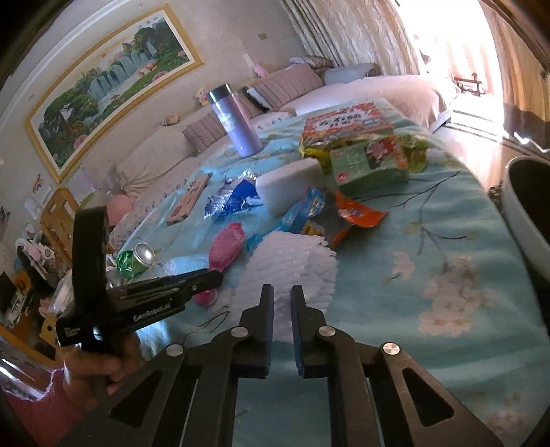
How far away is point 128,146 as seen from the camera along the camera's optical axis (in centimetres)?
159.9

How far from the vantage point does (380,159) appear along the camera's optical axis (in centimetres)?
20.4

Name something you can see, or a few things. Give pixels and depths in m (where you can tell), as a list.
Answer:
- white foam sheet (292, 261): 0.151 m
- white bin (526, 220)

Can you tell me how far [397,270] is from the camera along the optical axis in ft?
0.487

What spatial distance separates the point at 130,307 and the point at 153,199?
1.494 meters

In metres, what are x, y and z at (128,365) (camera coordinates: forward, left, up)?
(0.128, 0.136, -0.117)

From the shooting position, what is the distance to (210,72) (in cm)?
166.5

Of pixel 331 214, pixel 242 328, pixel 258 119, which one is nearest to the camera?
pixel 242 328

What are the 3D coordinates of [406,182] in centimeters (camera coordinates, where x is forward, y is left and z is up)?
(20.7, -14.7, 6.2)

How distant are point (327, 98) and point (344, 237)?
143.4cm

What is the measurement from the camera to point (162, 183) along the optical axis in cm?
153.2

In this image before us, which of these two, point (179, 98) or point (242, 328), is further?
point (179, 98)

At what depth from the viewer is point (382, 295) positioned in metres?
0.141

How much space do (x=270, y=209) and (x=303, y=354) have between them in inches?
8.25

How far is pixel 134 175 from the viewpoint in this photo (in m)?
1.618

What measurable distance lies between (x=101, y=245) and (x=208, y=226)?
21.5 cm

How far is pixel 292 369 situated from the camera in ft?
0.412

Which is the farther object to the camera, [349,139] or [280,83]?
[280,83]
